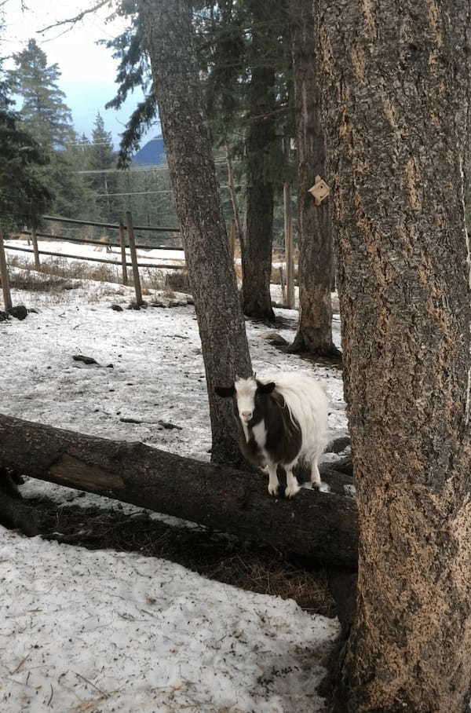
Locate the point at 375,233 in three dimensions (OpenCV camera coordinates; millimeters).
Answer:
(554, -486, 2012)

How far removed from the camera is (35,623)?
320 centimetres

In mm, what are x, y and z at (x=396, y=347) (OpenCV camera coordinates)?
(670, -37, 2113)

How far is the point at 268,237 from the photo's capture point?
39.6 feet

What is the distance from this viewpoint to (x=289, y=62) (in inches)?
359

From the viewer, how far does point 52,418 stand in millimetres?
6348

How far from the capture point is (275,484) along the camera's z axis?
415 cm

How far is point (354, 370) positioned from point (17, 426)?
3503 millimetres

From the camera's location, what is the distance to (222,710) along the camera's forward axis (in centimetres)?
273

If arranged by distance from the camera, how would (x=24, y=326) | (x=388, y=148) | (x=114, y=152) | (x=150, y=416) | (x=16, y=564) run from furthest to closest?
1. (x=114, y=152)
2. (x=24, y=326)
3. (x=150, y=416)
4. (x=16, y=564)
5. (x=388, y=148)

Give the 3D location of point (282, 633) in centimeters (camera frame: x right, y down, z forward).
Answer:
(31, 184, 339)

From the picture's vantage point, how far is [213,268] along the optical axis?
466 centimetres

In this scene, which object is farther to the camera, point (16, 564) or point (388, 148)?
point (16, 564)

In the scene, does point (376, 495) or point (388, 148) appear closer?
point (388, 148)

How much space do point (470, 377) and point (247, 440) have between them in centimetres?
211

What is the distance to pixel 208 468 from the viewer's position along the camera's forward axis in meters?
4.35

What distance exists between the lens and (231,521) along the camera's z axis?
4.09 metres

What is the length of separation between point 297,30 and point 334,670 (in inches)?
359

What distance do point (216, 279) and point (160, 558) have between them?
243 centimetres

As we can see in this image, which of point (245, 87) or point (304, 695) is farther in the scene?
point (245, 87)

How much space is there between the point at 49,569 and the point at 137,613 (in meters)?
0.80

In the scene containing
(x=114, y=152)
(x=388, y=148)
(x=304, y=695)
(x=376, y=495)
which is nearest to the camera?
(x=388, y=148)

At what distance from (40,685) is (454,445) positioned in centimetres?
251
